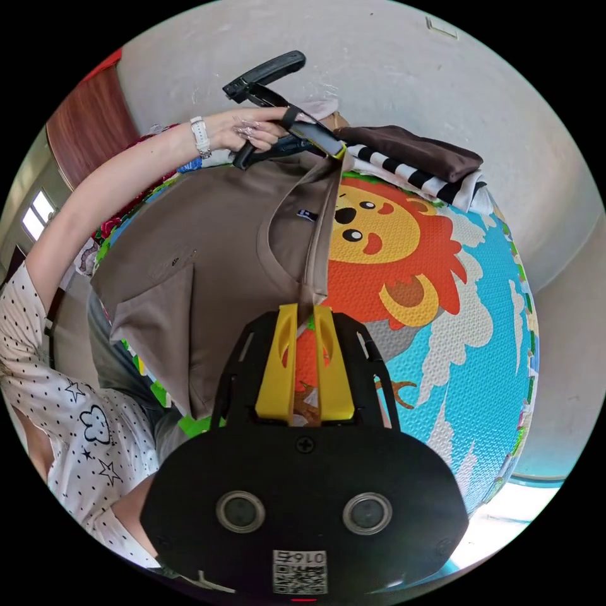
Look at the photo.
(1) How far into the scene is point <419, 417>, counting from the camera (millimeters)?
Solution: 163 mm
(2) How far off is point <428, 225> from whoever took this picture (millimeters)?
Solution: 294 mm
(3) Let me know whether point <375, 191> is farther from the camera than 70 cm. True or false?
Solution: false
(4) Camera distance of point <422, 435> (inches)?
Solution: 6.0 in
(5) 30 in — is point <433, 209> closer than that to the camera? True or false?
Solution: true
